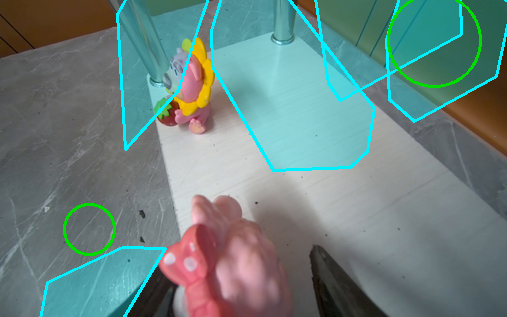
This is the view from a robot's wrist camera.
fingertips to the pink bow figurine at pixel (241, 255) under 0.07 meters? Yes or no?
yes
